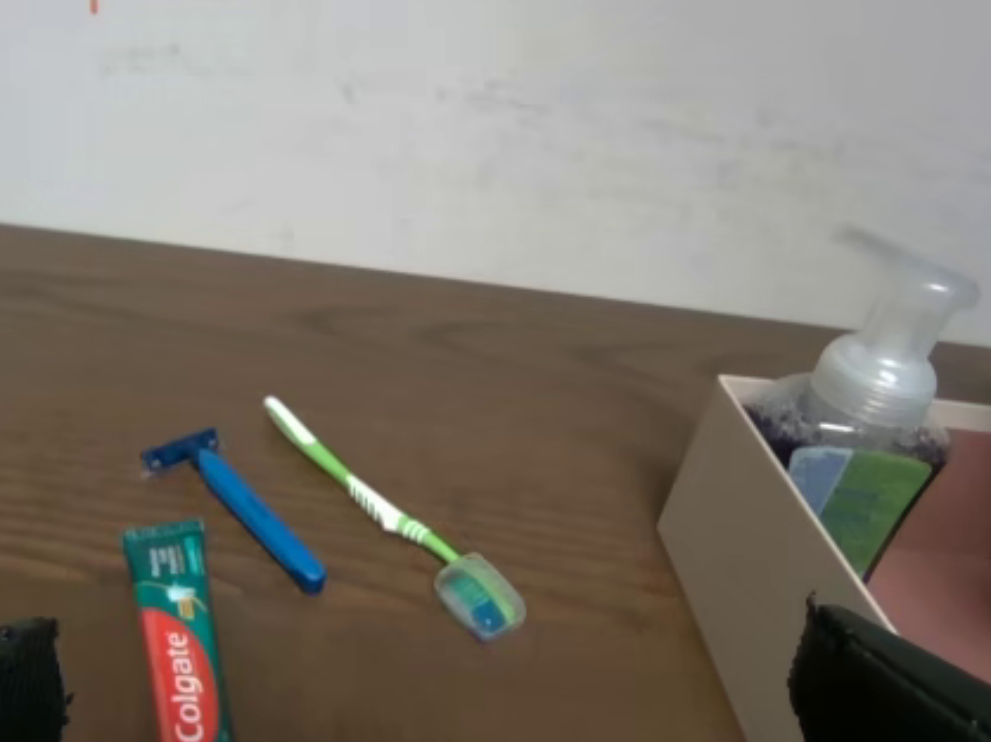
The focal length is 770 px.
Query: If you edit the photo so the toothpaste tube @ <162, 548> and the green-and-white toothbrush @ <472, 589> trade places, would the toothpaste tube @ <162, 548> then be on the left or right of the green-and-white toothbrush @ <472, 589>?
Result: Right.
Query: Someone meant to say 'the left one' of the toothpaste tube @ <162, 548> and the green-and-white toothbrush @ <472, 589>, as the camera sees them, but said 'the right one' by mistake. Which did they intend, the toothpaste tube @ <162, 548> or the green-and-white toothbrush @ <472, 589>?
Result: The toothpaste tube.
